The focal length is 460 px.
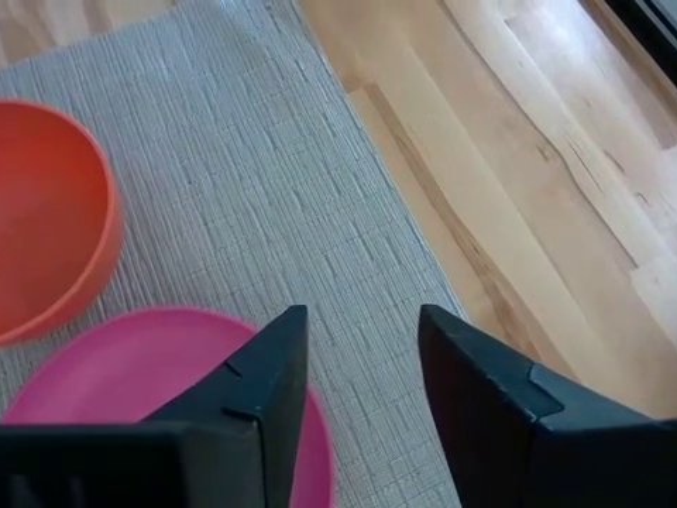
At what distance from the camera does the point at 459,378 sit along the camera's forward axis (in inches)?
3.23

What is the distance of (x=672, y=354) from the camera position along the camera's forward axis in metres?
0.313

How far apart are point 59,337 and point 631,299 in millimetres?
393

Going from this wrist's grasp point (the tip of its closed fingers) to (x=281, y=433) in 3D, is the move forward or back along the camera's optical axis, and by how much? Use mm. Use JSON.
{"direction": "back", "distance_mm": 39}

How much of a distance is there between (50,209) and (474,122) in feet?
1.045

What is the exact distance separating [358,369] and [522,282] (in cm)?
13.1

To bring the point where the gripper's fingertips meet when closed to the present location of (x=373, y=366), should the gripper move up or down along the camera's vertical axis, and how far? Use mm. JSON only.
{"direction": "down", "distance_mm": 55}

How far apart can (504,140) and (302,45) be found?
0.597 ft

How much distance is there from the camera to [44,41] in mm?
369

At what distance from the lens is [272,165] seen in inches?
13.47

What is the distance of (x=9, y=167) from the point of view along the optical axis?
0.295 metres

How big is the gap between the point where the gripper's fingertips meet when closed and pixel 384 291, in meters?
0.208

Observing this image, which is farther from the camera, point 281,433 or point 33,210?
point 33,210

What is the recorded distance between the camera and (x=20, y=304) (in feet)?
0.927

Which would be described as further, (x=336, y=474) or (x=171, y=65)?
(x=171, y=65)

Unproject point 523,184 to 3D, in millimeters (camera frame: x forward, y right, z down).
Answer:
(348, 141, -53)

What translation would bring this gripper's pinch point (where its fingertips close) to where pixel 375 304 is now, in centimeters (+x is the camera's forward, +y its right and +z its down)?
(20.4, 1.7, 1.6)

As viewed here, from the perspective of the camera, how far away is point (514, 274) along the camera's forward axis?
32.5cm

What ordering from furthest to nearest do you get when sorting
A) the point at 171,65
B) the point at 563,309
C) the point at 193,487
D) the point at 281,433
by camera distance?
the point at 171,65 → the point at 563,309 → the point at 281,433 → the point at 193,487

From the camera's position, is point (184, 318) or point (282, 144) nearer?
point (184, 318)

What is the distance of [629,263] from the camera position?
332 millimetres

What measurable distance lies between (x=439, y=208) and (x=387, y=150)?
61mm

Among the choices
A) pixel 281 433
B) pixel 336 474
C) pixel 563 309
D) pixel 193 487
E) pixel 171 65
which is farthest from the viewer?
pixel 171 65

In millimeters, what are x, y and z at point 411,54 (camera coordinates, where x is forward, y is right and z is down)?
(381, 61, -167)

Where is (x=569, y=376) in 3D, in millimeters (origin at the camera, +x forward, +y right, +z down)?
(305, 154, 81)

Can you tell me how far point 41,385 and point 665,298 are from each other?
0.413 meters

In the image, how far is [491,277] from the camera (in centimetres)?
32.3
